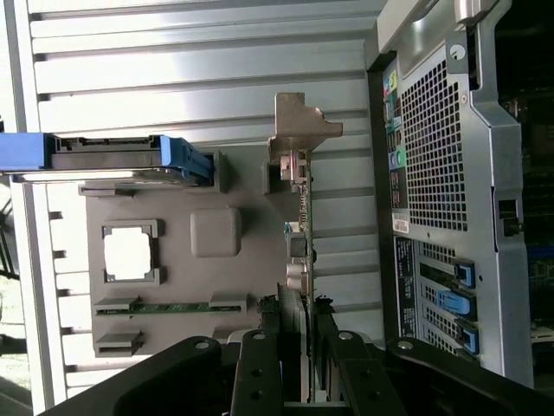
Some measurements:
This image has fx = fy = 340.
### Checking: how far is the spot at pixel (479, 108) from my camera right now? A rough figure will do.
19cm.

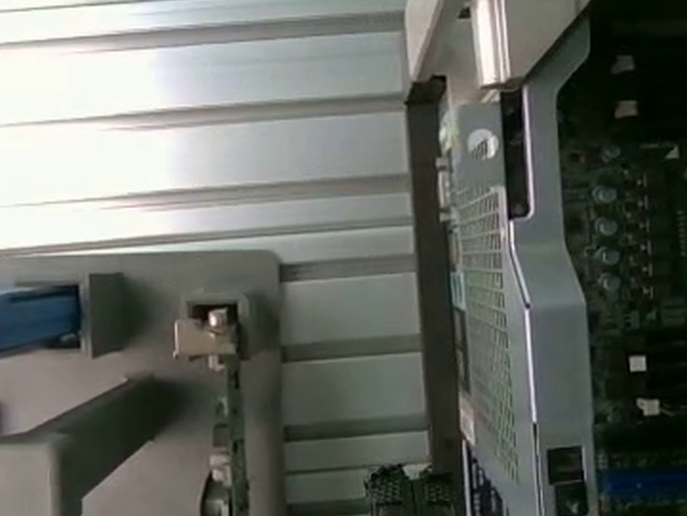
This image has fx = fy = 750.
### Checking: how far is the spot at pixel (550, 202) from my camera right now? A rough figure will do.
22cm.

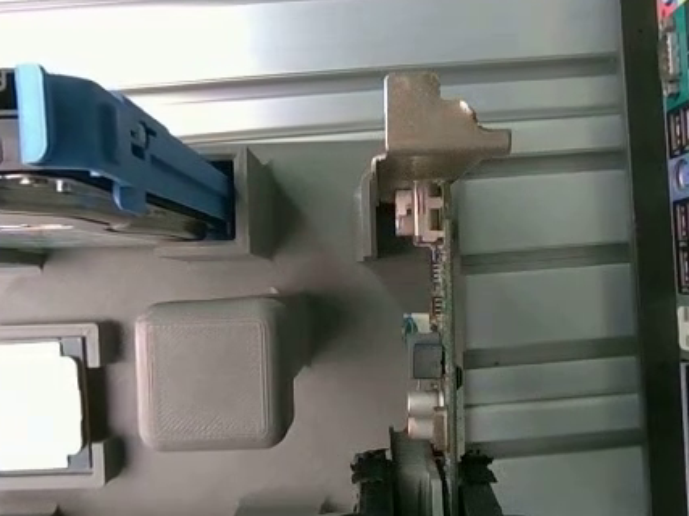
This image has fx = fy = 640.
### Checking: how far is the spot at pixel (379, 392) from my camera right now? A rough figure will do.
26cm.

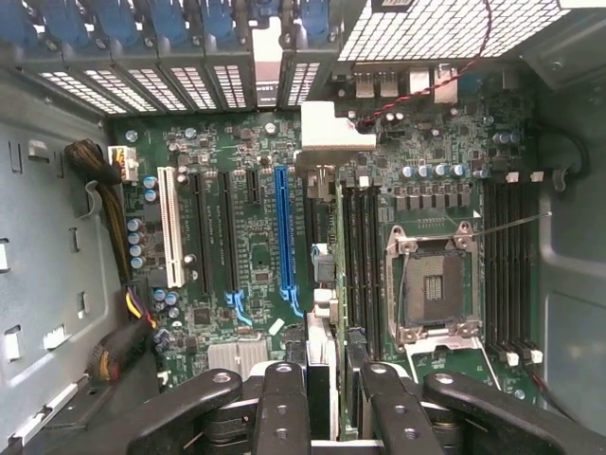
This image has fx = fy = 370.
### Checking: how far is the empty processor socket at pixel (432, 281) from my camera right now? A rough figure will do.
30cm.

